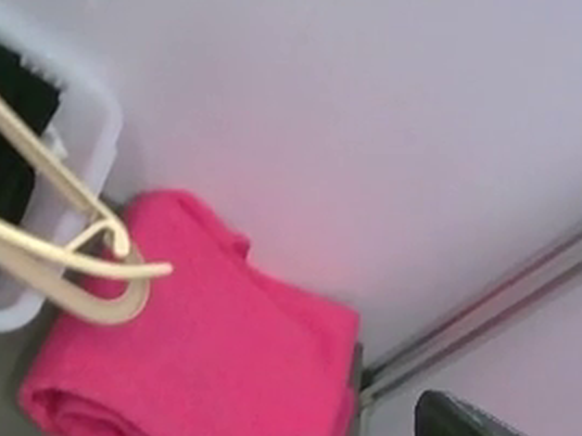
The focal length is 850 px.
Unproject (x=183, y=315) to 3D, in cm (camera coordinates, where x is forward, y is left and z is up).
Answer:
(66.9, 8.6, -7.8)

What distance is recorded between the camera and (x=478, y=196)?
707 millimetres

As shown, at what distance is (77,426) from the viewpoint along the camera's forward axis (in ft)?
1.89

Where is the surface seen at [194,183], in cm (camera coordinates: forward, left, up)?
(74.3, 8.5, 3.0)

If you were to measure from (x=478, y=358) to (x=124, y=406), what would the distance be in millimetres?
324

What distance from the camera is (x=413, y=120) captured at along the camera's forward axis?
2.195ft

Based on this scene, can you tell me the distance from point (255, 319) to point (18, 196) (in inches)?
9.12

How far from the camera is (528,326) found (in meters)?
0.71

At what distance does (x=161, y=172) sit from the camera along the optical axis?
741mm

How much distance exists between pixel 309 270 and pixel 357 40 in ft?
0.79

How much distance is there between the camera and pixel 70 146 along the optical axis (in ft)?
2.11

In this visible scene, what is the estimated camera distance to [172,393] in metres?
0.61

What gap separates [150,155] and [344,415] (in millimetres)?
284

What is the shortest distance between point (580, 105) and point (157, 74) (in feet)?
1.02

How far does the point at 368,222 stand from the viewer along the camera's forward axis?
29.30 inches

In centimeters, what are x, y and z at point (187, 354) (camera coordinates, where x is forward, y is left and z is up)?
(64.4, 7.9, -10.5)

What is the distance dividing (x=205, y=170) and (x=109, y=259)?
17.5cm

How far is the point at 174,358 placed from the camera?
630 mm
